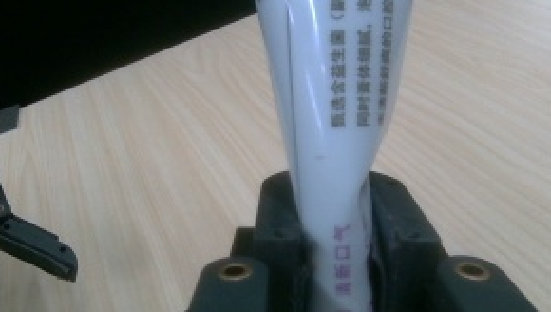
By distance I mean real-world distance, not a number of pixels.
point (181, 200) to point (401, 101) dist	0.18 m
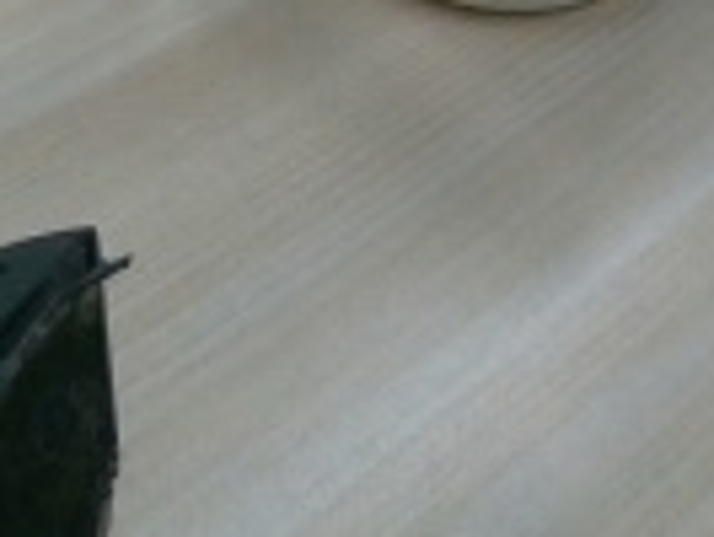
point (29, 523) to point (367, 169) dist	0.11 m
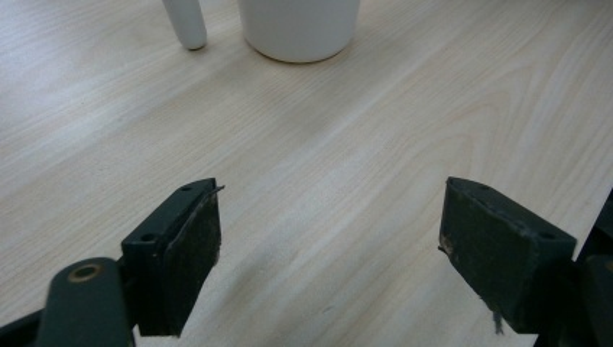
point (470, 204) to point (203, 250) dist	0.07 m
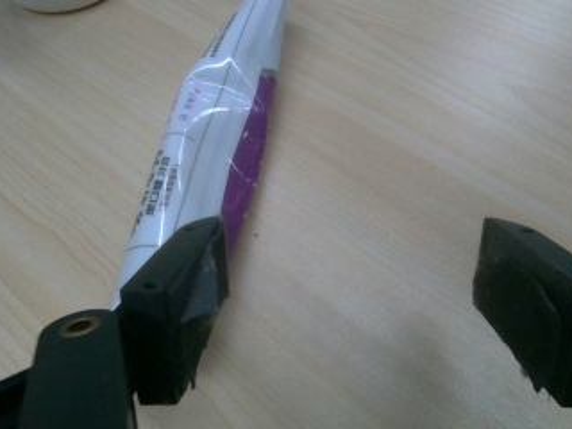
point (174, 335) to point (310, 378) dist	0.07 m
